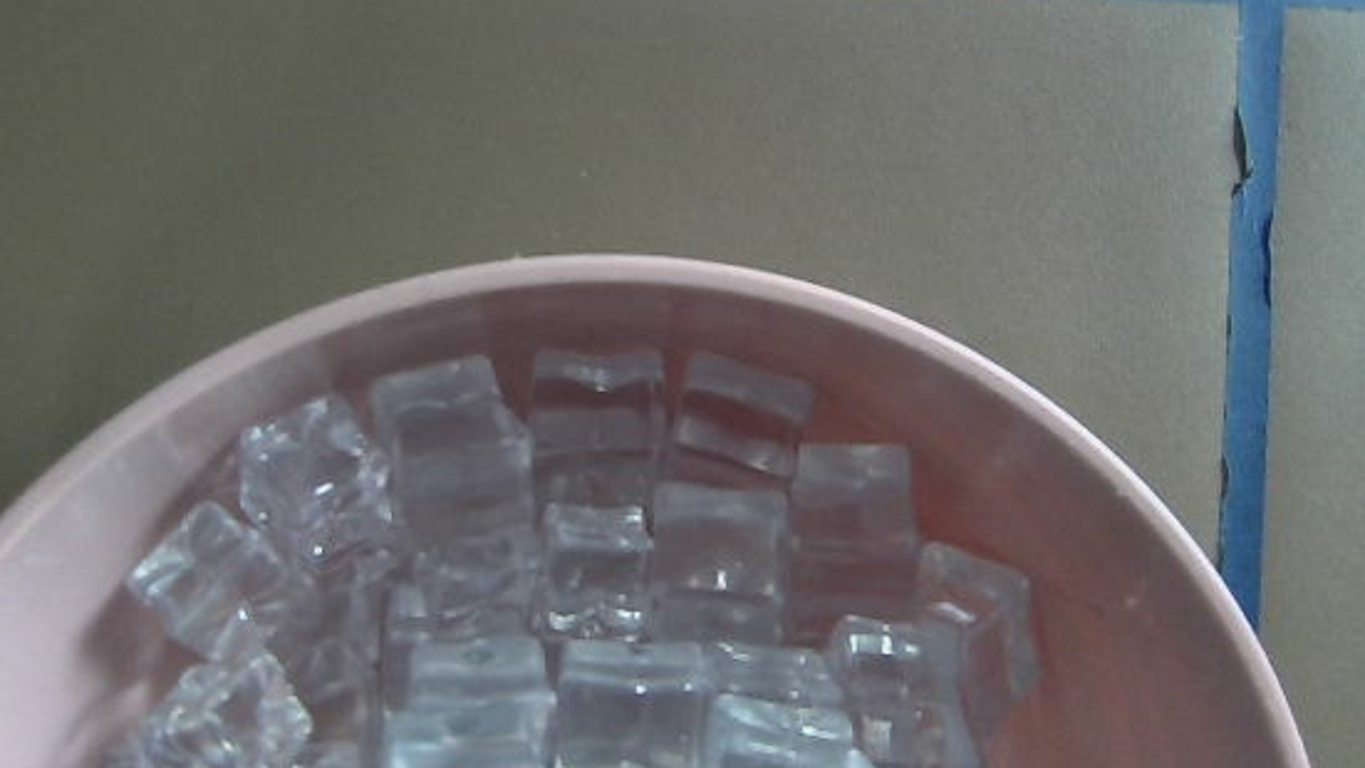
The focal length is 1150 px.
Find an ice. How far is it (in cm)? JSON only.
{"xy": [595, 546], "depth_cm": 19.5}
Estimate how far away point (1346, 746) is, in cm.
25.9
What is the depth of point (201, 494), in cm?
18.5
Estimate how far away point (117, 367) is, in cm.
23.7
